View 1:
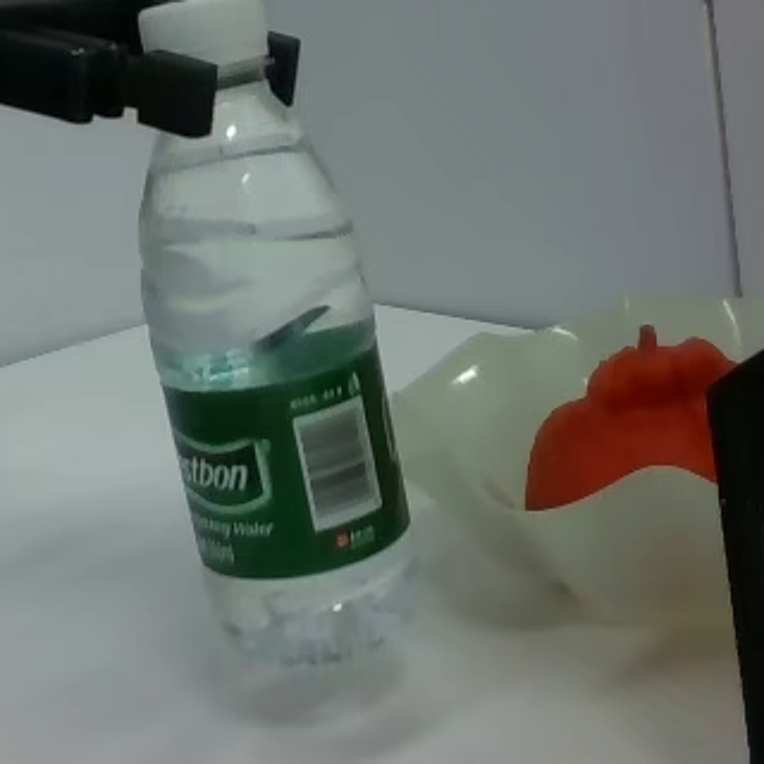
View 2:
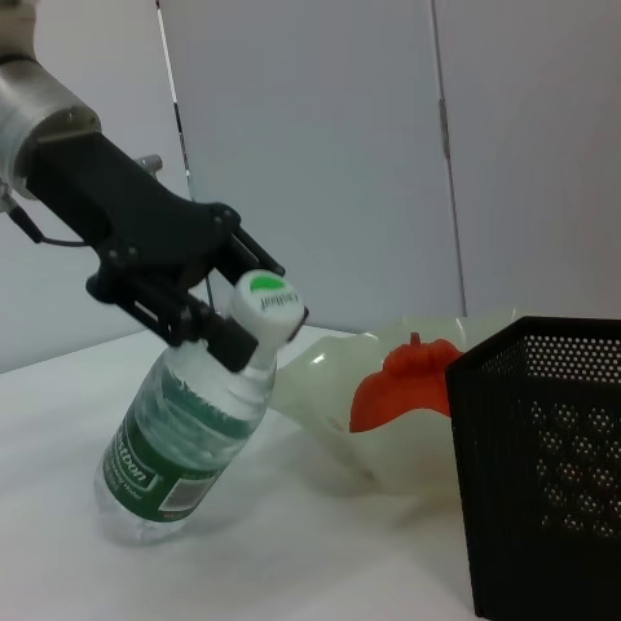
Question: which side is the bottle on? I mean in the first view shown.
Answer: left

